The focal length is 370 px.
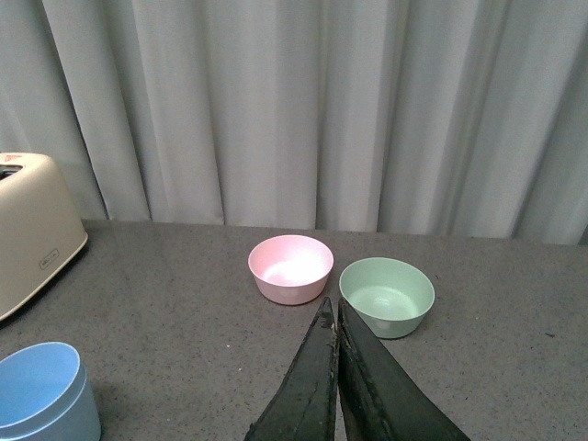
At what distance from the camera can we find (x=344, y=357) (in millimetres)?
81

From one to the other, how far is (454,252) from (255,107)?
15.77 inches

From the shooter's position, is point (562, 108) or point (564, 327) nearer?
point (564, 327)

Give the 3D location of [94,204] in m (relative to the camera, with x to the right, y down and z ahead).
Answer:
(-0.376, -0.038, 0.683)

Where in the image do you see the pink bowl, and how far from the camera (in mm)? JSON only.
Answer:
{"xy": [291, 268], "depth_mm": 563}

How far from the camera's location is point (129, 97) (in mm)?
586

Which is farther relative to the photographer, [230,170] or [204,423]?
[230,170]

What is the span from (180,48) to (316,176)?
0.934ft

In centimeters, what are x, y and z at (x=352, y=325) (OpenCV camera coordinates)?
(1.4, 2.4, 8.6)

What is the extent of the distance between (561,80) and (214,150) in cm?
53.0

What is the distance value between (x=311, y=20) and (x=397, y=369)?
52.6 centimetres

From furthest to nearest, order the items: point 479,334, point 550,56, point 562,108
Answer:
1. point 562,108
2. point 550,56
3. point 479,334

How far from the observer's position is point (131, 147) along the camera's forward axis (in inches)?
24.36

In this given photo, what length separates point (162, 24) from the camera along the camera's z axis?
0.495 m

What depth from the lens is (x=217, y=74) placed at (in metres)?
0.554

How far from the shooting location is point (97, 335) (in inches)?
17.94

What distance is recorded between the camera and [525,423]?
14.05 inches

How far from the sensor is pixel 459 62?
51.4 centimetres
